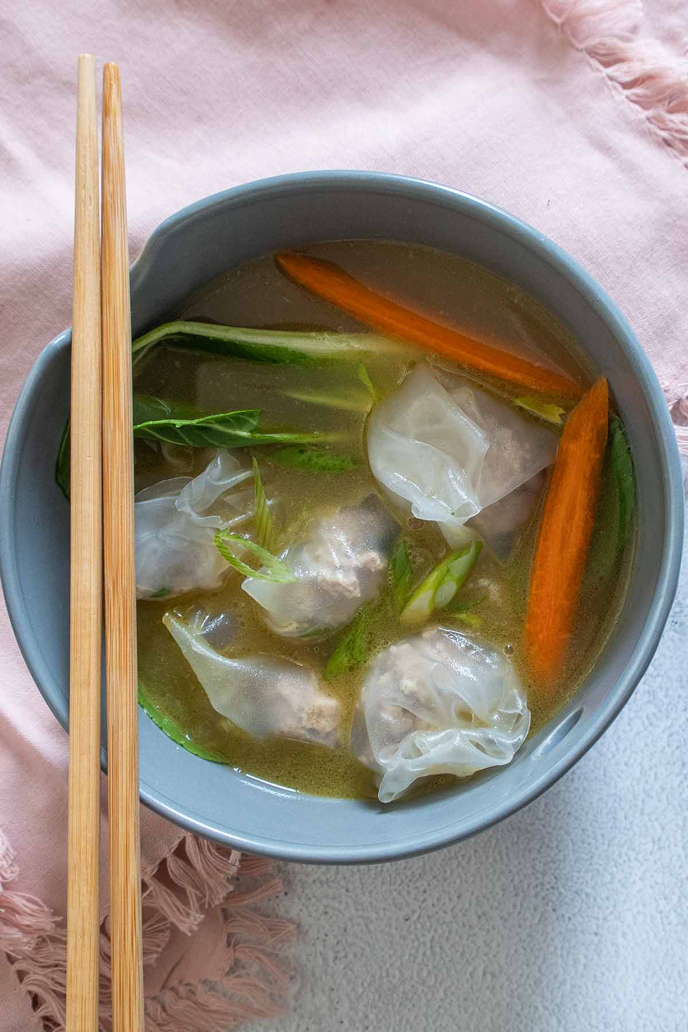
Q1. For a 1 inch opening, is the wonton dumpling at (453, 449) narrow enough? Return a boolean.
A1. false

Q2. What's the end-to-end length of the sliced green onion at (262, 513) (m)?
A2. ~0.025 meters

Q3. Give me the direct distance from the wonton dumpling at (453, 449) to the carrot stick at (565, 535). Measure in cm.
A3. ~3.6 centimeters

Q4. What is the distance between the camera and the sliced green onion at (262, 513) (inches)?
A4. ~15.1 inches

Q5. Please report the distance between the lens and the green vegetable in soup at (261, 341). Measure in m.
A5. ~0.383 meters

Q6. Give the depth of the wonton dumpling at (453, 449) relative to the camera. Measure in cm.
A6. ~38.7 centimeters

